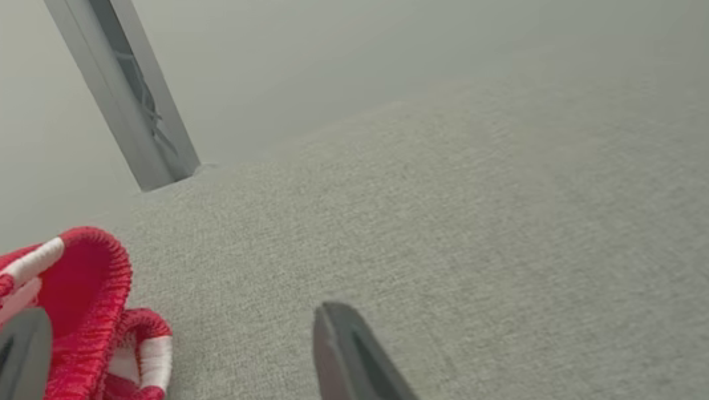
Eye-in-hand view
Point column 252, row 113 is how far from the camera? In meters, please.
Point column 252, row 113 sits about 0.662 m away.
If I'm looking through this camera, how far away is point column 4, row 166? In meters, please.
Its depth is about 0.616 m.
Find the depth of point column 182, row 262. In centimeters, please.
I'd say 27.9 cm.
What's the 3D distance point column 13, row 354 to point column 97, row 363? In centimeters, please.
Somewhere around 10.4 cm.
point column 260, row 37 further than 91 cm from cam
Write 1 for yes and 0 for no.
0
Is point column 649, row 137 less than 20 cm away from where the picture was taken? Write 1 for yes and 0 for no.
0
